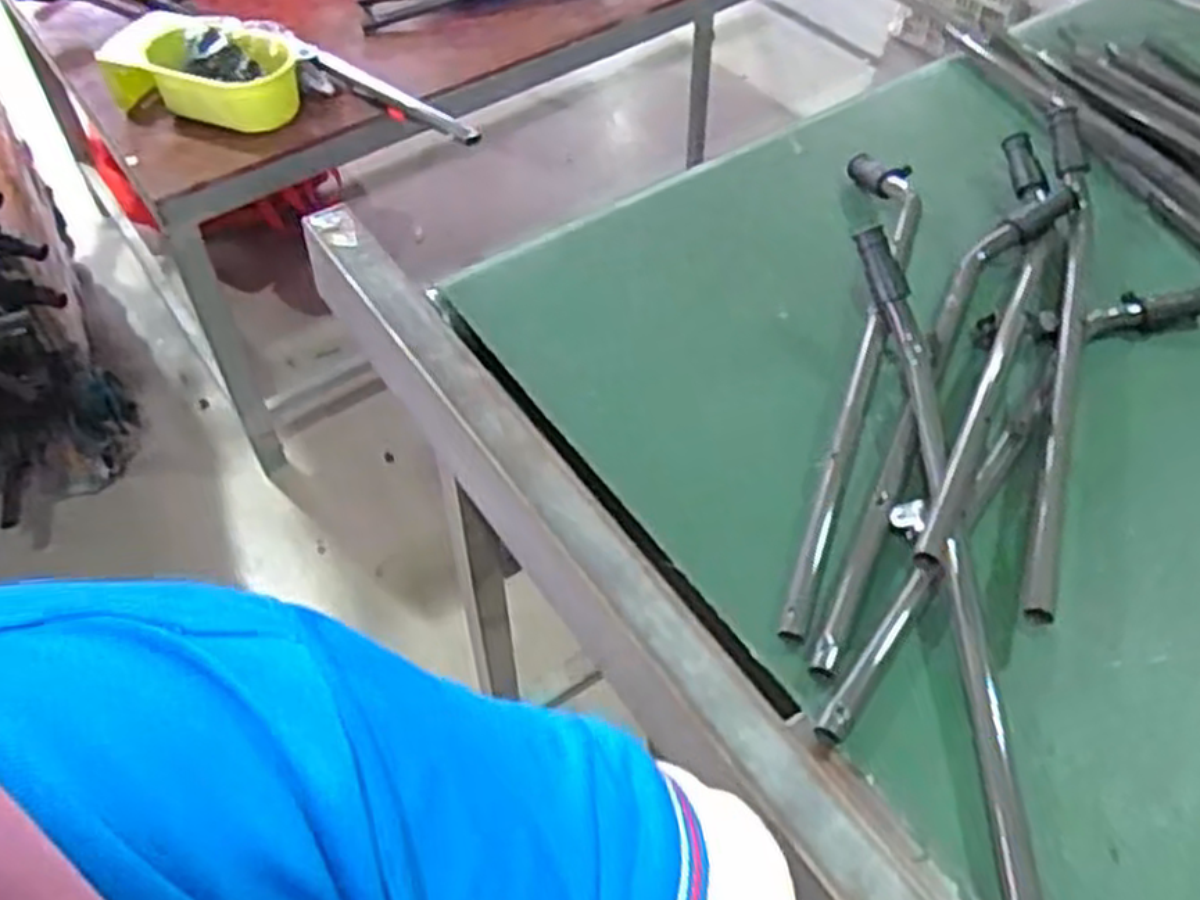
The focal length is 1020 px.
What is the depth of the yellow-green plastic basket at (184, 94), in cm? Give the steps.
Edges: (96, 56), (301, 91)
Physical size ≈ 31.0 cm
Size in pixels = √((301 − 96)² + (91 − 56)²) = 208 px
Distance = focal length × physical size / size in pixels = 1020 × 31.0 / 208 = 152.0 cm
